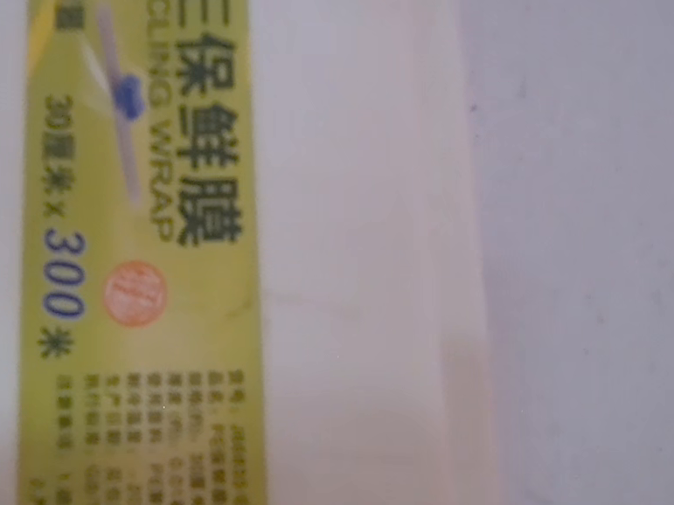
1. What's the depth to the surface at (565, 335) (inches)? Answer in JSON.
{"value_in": 4.8}
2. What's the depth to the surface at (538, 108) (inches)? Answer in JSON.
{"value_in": 5.3}
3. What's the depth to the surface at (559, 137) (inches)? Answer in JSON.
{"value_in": 5.3}
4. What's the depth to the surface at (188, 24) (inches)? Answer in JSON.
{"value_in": 3.2}
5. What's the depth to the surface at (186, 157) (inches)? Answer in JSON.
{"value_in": 3.0}
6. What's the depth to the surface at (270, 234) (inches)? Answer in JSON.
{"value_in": 3.0}
